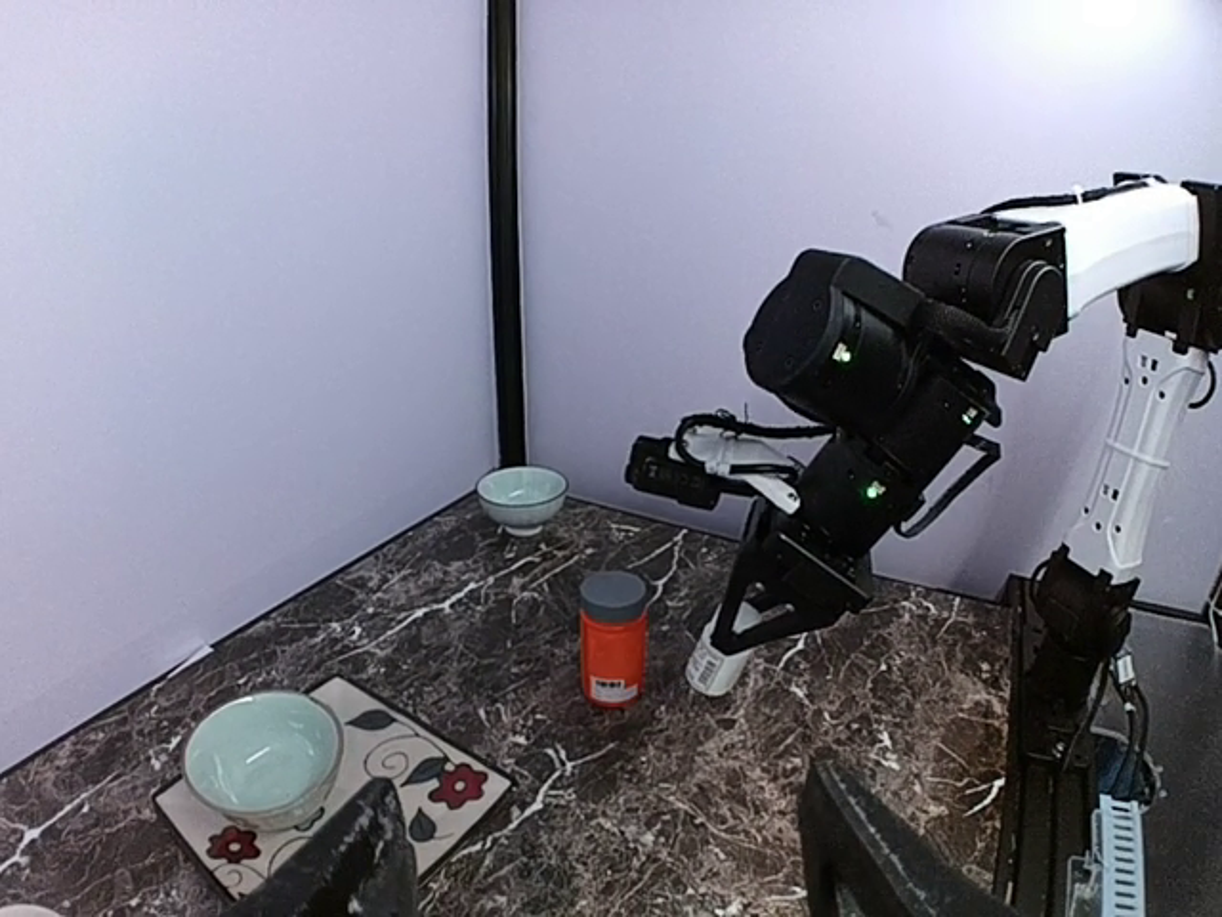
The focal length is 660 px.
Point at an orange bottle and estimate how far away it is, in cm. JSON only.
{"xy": [613, 597], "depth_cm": 49.2}
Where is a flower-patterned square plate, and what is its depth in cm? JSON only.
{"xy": [447, 788], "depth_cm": 42.9}
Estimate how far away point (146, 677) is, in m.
0.53
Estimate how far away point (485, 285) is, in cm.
89.8
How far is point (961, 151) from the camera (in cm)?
56.4
